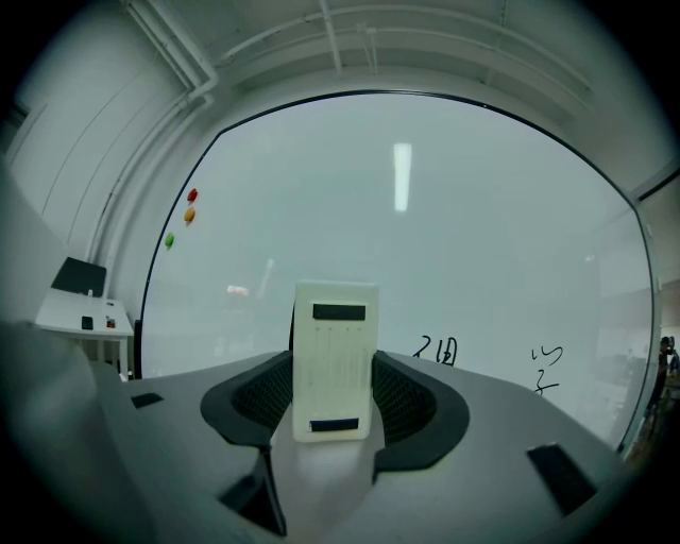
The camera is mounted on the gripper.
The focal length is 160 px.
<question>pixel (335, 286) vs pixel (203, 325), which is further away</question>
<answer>pixel (203, 325)</answer>
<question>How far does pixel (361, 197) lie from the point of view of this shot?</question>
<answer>15.5 cm</answer>
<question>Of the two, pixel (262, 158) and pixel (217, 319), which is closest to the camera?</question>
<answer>pixel (217, 319)</answer>
